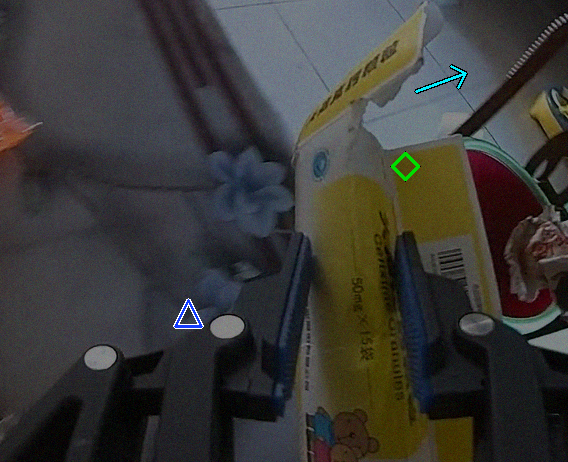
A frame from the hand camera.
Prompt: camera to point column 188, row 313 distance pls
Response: Roughly 247 millimetres.

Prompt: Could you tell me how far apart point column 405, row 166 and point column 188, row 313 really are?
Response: Close to 164 millimetres.

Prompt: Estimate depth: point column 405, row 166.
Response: It's roughly 135 millimetres from the lens.

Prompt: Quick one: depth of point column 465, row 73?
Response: About 1616 millimetres from the camera.

